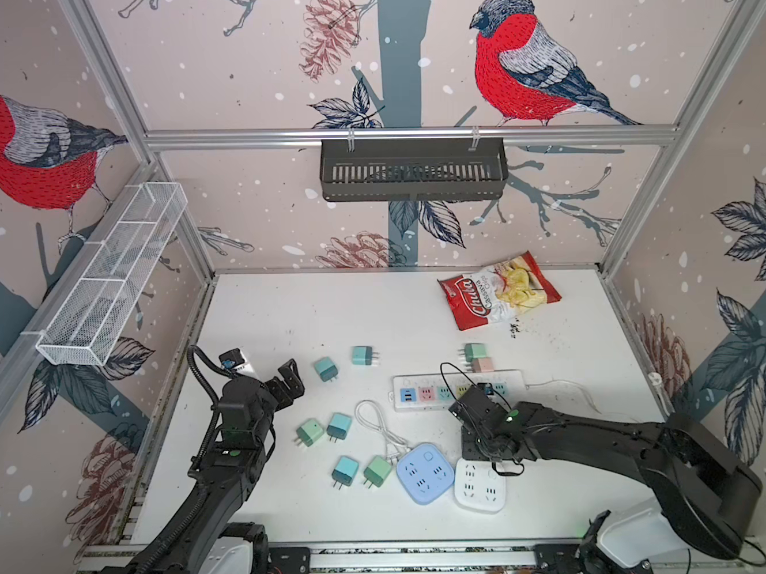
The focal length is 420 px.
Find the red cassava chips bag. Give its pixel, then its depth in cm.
(490, 294), 112.2 cm
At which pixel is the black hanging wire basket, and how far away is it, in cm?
(352, 170), 95.6 cm
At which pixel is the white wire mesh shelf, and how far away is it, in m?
(83, 331), 0.710 m
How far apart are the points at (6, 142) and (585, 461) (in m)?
0.955
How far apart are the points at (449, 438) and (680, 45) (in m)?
0.915
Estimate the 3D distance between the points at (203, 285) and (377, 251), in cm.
54.2
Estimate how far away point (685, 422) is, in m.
0.478
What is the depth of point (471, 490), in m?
0.813
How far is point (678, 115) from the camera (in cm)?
91.5
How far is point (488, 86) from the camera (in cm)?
89.4
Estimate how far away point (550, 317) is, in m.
1.106
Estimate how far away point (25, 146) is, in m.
0.669
